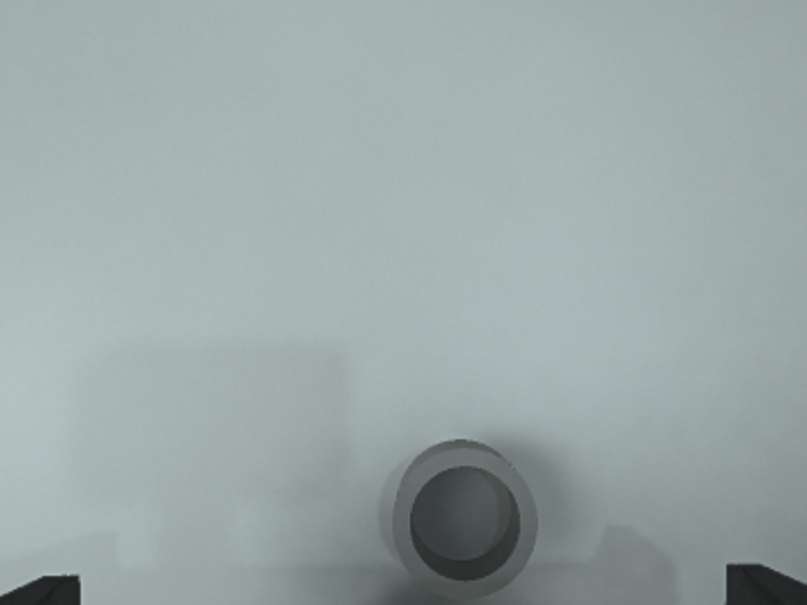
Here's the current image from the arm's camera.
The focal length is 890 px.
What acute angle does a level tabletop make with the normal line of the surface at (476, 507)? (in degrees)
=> 90
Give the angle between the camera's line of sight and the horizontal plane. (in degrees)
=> 86
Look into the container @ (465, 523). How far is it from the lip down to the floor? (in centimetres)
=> 1.9
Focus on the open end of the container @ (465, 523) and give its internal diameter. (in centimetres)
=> 2.3
